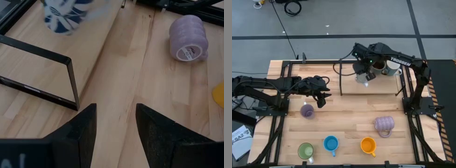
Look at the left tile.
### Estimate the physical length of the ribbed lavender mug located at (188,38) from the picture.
123 mm

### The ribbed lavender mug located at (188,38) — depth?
368 mm

